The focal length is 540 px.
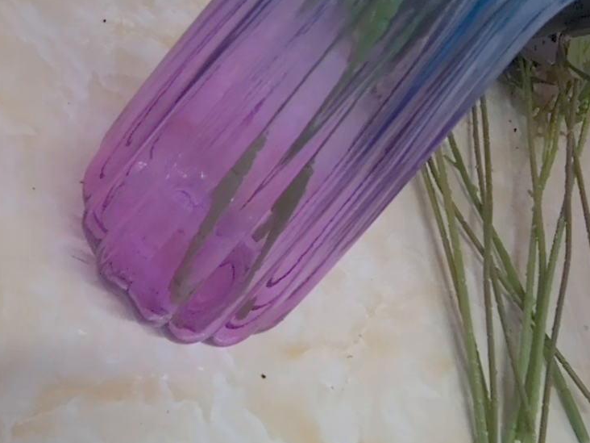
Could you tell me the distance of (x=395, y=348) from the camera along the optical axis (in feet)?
1.02

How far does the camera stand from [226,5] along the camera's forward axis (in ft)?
0.52

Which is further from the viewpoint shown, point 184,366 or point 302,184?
point 184,366

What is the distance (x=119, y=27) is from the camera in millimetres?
298

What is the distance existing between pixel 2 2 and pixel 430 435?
0.30 meters

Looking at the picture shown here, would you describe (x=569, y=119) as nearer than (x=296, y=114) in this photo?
No

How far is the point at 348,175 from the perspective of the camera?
0.536 ft

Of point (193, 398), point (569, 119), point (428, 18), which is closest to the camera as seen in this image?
point (428, 18)

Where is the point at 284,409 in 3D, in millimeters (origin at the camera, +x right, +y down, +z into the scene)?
(-7, 81, 247)

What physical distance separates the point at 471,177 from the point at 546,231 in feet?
0.30

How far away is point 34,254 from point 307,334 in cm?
13.6

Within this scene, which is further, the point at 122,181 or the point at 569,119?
the point at 569,119

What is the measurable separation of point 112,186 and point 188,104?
51mm

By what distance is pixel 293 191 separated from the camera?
166mm

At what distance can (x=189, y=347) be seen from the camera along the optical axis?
0.762 feet

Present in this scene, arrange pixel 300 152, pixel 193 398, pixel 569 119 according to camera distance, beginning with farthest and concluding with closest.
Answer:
pixel 569 119 → pixel 193 398 → pixel 300 152

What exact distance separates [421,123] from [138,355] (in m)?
0.14

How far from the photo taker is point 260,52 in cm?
14.8

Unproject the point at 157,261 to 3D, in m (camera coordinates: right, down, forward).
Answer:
(-0.051, 0.014, 0.193)

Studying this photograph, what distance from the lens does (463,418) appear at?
31.6 centimetres

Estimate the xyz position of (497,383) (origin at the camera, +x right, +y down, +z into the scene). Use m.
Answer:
(0.121, 0.094, 0.346)

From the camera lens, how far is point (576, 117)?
1.801ft
